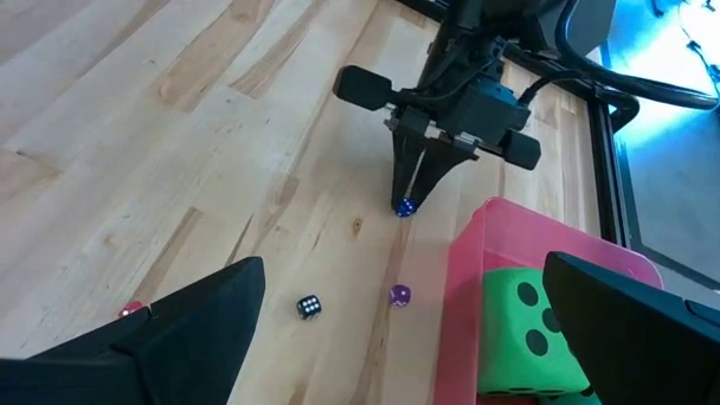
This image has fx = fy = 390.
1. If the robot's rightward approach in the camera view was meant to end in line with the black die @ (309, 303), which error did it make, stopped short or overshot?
Overshot.
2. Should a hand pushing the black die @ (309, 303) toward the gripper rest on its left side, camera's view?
Yes.
